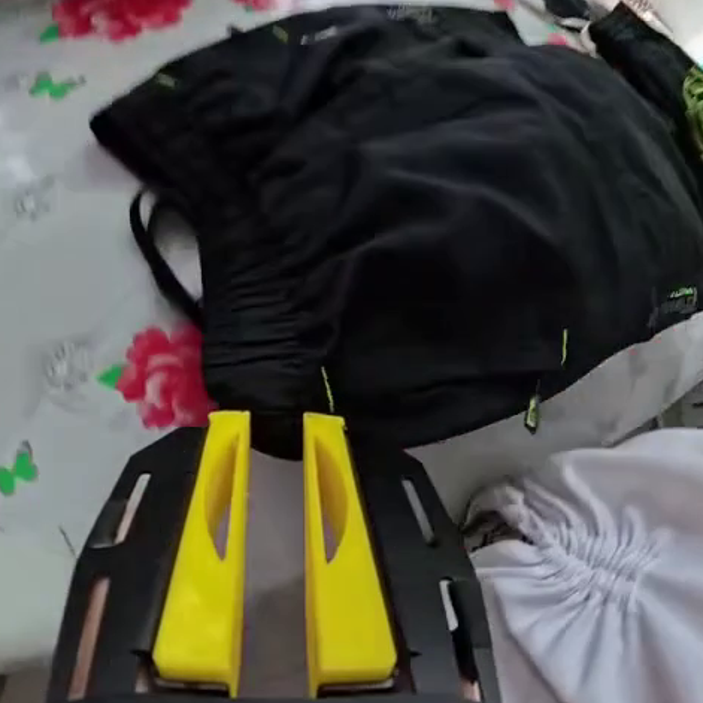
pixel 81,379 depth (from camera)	360 millimeters
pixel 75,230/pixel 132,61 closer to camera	pixel 75,230
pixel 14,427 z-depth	320 millimeters
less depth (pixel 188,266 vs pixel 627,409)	pixel 188,266
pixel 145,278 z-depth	409 millimeters
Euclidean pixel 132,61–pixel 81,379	456 millimeters
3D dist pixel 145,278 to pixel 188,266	49 millimeters
